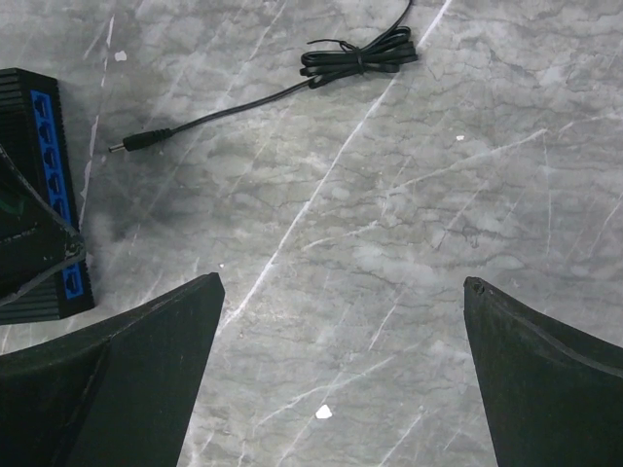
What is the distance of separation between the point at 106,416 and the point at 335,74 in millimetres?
189

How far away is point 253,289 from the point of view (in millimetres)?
259

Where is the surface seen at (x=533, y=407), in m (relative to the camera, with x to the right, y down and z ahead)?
(0.047, 0.037, 0.085)

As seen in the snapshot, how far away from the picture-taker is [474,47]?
0.222 metres

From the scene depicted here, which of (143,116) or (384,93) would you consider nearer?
(384,93)

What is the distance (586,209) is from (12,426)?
0.831ft

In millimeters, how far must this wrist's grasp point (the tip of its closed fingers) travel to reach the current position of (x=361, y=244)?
98

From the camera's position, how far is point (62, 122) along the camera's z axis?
10.59 inches

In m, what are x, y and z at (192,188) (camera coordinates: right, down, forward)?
(-0.070, -0.027, 0.259)

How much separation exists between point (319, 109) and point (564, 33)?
13.9 centimetres

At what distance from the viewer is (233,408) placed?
0.269 m

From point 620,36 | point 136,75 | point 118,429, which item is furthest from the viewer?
point 136,75

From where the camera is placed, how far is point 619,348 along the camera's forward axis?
0.077m

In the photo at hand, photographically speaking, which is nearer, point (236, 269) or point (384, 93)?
point (384, 93)

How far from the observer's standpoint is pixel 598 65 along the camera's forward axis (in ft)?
0.694

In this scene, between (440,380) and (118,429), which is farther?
(440,380)

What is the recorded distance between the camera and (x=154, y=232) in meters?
0.266

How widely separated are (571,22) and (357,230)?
0.162 meters

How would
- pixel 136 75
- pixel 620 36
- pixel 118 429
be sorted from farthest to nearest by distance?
pixel 136 75 > pixel 620 36 > pixel 118 429

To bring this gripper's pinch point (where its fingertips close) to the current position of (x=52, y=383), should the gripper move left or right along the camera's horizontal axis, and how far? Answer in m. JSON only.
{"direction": "left", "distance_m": 0.052}

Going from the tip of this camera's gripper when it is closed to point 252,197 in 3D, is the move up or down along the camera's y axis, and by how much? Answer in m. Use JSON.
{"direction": "up", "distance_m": 0.039}

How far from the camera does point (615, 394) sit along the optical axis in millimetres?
57

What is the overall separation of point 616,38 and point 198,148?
24.0 cm

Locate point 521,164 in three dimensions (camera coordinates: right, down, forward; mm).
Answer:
(117, -38, 224)

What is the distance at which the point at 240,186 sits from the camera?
254 millimetres

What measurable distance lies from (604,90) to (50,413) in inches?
10.50

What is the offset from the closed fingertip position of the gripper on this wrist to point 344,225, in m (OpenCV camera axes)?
(0.009, -0.023, 0.096)
